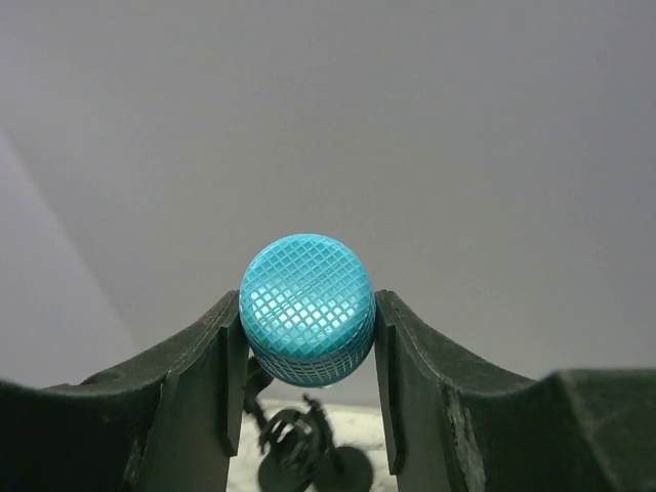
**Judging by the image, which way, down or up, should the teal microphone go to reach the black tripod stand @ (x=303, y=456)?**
down

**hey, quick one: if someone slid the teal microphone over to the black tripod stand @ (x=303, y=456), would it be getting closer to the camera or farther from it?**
farther

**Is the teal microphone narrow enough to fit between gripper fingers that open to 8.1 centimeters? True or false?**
True.

